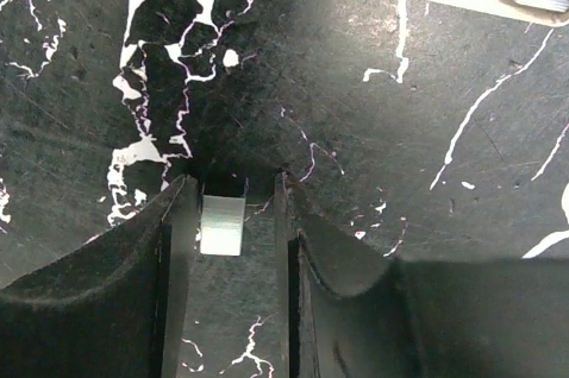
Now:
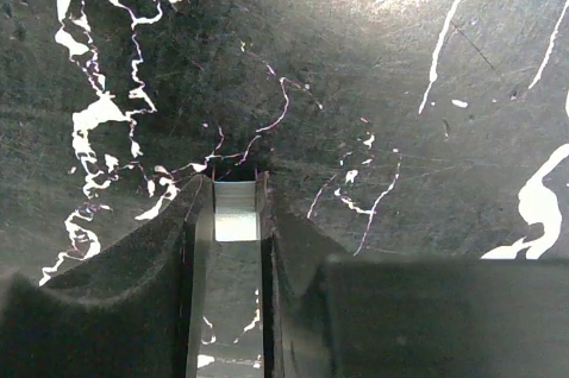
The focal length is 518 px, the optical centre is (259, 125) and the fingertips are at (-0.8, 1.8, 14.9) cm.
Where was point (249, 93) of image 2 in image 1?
[280, 152]
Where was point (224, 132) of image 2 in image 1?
[250, 183]
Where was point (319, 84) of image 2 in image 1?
[345, 153]
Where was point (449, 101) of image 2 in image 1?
[458, 182]
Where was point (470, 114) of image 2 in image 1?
[476, 196]
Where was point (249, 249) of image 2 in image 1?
[252, 289]
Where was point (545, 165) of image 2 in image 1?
[535, 248]
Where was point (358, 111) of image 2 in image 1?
[376, 180]
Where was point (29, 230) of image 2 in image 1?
[47, 247]
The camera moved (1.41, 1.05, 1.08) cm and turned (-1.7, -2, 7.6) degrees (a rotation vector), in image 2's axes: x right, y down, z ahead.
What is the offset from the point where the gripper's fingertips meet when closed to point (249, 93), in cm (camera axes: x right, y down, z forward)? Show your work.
In image 1: (280, 152)
Lens distortion: small
Without the rotation = (280, 152) rotated by (1.7, 2, -7.6) degrees = (300, 132)
Parallax in x = 300 - 249 = 51 px
Pixels from centre = 300 - 259 = 41 px
Depth = (focal length * move right - pixels from centre * move ahead) / parallax = (518 * 1.41 - 41 * 1.08) / 51 = (730.38 - 44.28) / 51 = 686.1 / 51 = 13.5 cm
Right of the camera = (x - centre x) * depth / focal length = (249 - 259) * 13.5 / 518 = -0.3 cm
Down from the camera = (y - centre y) * depth / focal length = (93 - 125) * 13.5 / 518 = -0.8 cm
Offset = (right, down, depth) - fingertips = (-0.3, -0.8, 13.5) - (-0.8, 1.8, 14.9) = (0.5, -2.6, -1.4) cm
Would the fingertips close on that exact spot? no
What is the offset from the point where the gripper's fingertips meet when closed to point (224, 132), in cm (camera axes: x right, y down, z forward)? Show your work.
In image 1: (250, 183)
Lens distortion: small
Without the rotation = (250, 183) rotated by (1.7, 2, -7.6) degrees = (275, 167)
Parallax in x = 275 - 224 = 51 px
Pixels from centre = 275 - 259 = 16 px
Depth = (focal length * move right - pixels from centre * move ahead) / parallax = (518 * 1.41 - 16 * 1.08) / 51 = (730.38 - 17.28) / 51 = 713.1 / 51 = 14.0 cm
Right of the camera = (x - centre x) * depth / focal length = (224 - 259) * 14.0 / 518 = -0.9 cm
Down from the camera = (y - centre y) * depth / focal length = (132 - 125) * 14.0 / 518 = 0.2 cm
Offset = (right, down, depth) - fingertips = (-0.9, 0.2, 14.0) - (-0.8, 1.8, 14.9) = (-0.1, -1.6, -0.9) cm
Would the fingertips close on that exact spot? maybe
